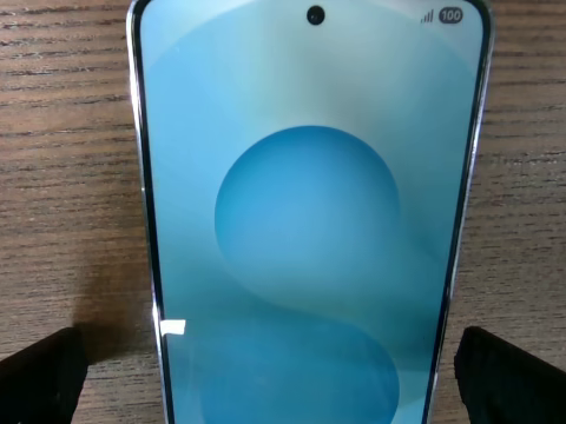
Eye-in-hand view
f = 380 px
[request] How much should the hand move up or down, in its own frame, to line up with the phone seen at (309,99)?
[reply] 59mm up.
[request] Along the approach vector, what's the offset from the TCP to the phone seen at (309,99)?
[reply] 9mm.
